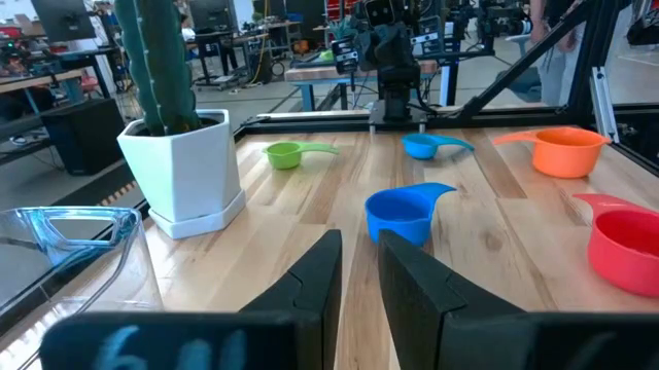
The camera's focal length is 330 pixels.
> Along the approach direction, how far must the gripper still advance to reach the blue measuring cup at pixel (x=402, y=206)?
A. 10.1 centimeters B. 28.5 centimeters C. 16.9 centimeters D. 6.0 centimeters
B.
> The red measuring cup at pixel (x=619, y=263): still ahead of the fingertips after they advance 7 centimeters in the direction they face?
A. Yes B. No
A.
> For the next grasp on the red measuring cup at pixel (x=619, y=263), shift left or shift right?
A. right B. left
A.
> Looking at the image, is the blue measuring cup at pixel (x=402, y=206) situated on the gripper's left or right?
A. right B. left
A.
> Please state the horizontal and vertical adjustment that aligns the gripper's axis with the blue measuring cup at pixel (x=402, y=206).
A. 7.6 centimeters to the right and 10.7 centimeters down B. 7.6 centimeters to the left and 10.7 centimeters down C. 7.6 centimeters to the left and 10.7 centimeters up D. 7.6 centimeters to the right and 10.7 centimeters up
A.
